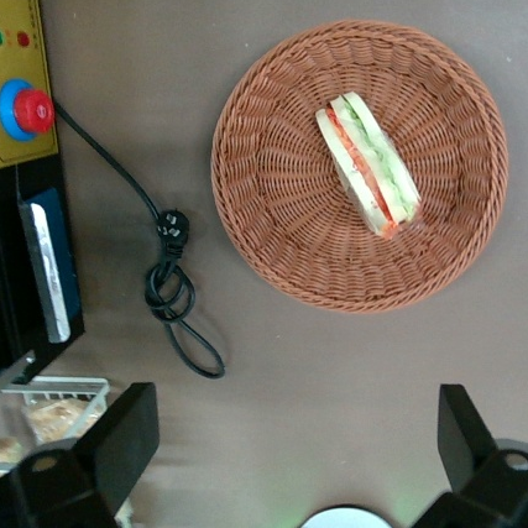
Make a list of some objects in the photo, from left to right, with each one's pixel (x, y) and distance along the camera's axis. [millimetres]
1. packaged bread: [52, 419], 613 mm
2. black power cable: [170, 296], 585 mm
3. brown wicker basket: [280, 199], 527 mm
4. wrapped sandwich: [371, 171], 431 mm

